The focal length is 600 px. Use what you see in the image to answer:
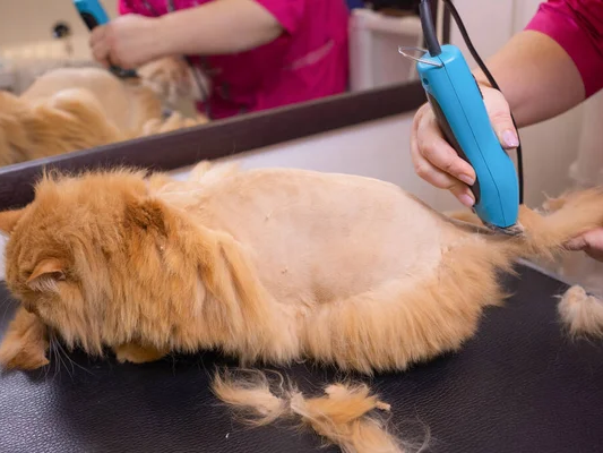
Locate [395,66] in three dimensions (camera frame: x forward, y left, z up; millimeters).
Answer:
(1181, -185, 316)

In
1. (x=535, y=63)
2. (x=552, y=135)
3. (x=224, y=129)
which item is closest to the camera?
(x=535, y=63)

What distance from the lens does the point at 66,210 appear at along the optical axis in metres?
0.62

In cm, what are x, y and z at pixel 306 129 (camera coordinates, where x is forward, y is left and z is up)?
(104, -1, 17)

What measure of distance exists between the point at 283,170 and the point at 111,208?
186 mm

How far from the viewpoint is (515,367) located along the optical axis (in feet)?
2.12

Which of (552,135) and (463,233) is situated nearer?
(463,233)

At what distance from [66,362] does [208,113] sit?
494 millimetres

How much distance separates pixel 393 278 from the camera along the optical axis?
2.04 feet

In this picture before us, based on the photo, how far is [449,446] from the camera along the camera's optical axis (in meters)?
0.54

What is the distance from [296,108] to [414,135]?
1.24 feet

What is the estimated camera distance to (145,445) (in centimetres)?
57

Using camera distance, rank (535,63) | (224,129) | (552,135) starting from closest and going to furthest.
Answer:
(535,63) → (224,129) → (552,135)

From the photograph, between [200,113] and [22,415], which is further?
[200,113]

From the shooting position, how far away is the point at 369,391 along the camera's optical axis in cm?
62

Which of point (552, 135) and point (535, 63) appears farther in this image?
point (552, 135)

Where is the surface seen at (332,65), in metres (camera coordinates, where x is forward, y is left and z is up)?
(1.18, -0.06, 0.32)

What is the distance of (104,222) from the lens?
0.61 metres

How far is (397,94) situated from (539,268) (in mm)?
431

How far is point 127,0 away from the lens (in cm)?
101

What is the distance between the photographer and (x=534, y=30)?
2.75ft

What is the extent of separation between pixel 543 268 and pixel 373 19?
644 millimetres

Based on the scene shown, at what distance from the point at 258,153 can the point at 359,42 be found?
1.30 feet
